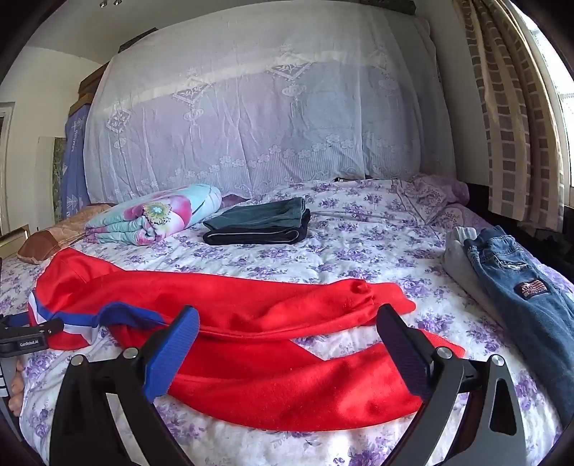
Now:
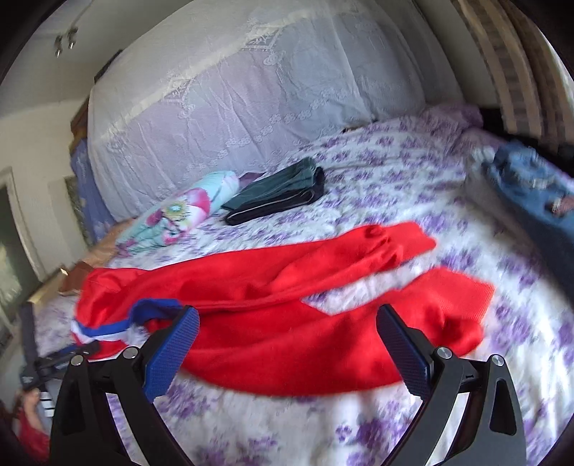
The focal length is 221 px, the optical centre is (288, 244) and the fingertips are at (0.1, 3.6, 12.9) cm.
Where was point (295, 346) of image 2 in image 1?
[294, 385]
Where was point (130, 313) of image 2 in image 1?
[100, 311]
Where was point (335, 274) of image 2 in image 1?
[325, 322]
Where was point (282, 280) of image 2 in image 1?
[271, 318]
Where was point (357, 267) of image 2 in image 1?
[347, 319]
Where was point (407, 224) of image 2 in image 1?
[389, 285]
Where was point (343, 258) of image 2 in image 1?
[330, 307]
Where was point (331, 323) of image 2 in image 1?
[330, 367]
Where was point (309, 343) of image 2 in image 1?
[308, 384]
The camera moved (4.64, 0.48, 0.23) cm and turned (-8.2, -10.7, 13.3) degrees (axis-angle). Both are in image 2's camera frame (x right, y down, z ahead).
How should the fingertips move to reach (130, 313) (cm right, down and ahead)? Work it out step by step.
Match in image 1: (100, 311)
Lens distortion: too large to triangulate
Estimated depth ≈ 22.4 cm
Right of the camera ≈ -20.5 cm
Down from the camera ≈ 8.9 cm
From the fingertips = (right, down, depth) − fingertips = (-20.5, 8.9, 22.4) − (0.1, 3.6, 12.9) = (-20.6, 5.3, 9.5) cm
If I closed now, would that point be between the fingertips? no
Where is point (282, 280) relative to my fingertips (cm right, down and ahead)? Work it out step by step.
Match in image 1: (271, 318)
Lens distortion: small
Corrected for the turn = (271, 318) rotated by (8.2, 10.7, -13.3) degrees = (325, 282)
Disparity in x = 325 − 282 = 43 px
Pixels from centre = 325 − 288 = 37 px
Depth = (focal length × move right − pixels from centre × move ahead) / disparity = (221 × 4.64 − 37 × 0.23) / 43 = (1025.44 − 8.51) / 43 = 1016.93 / 43 = 23.6 cm
Right of the camera = (x − centre x) × depth / focal length = (282 − 288) × 23.6 / 221 = -0.6 cm
Down from the camera = (y − centre y) × depth / focal length = (280 − 244) × 23.6 / 221 = 3.8 cm
From the fingertips = (right, down, depth) − fingertips = (-0.6, 3.8, 23.6) − (0.1, 3.6, 12.9) = (-0.7, 0.2, 10.7) cm
If I closed now, would that point be between the fingertips? no
